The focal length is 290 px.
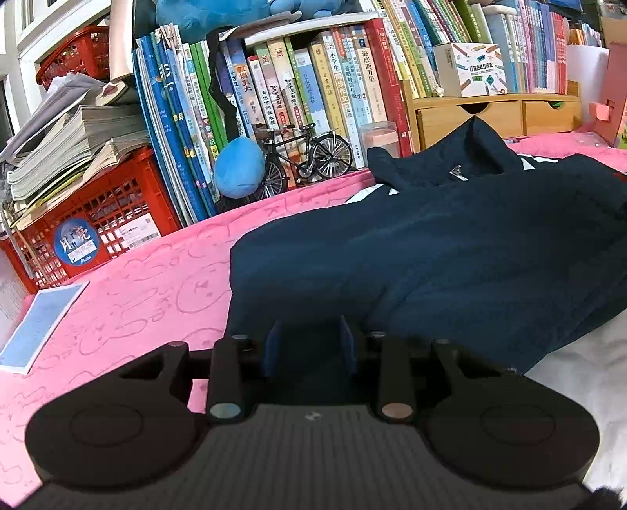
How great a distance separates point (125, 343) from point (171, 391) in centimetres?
19.7

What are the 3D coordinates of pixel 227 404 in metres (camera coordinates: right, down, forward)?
(-0.020, 0.036, 0.061)

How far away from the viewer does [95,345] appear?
21.6 cm

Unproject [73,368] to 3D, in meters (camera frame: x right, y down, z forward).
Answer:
(-0.227, 0.109, 0.192)

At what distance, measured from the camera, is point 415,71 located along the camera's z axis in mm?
404

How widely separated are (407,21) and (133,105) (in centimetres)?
45.9

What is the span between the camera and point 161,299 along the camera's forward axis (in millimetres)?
254

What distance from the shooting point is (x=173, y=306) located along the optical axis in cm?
23.9

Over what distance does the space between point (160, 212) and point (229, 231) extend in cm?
10.6

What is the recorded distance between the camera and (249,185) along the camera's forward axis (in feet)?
1.15

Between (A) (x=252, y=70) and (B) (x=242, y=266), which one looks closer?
(B) (x=242, y=266)

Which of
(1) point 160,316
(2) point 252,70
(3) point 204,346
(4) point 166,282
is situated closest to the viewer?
(3) point 204,346

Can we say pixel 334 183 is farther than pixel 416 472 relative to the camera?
Yes

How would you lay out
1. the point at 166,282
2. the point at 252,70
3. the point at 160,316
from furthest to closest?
1. the point at 252,70
2. the point at 166,282
3. the point at 160,316

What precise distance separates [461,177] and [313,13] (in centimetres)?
31.3

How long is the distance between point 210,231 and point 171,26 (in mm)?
285

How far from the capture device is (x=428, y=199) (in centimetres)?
22.1

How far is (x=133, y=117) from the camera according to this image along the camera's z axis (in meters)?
0.33

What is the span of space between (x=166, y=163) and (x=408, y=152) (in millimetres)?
343

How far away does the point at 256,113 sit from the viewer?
36.6 cm

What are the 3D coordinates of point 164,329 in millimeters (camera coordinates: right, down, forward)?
(-122, 63, 215)

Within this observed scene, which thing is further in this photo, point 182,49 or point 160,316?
point 182,49

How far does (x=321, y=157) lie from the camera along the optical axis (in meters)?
0.41
